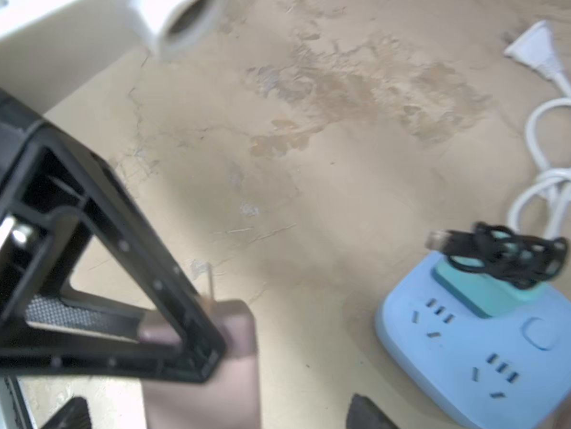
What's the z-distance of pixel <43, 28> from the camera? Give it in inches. It's roughly 3.1 inches from the lens.
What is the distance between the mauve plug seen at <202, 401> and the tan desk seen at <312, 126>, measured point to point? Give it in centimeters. They're about 28.2 centimeters apart.
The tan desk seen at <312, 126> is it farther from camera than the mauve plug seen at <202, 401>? Yes.
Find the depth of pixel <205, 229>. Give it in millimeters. It's roughly 292 millimeters from the lens.
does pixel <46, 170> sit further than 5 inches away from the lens No.
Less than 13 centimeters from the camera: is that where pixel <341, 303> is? No.
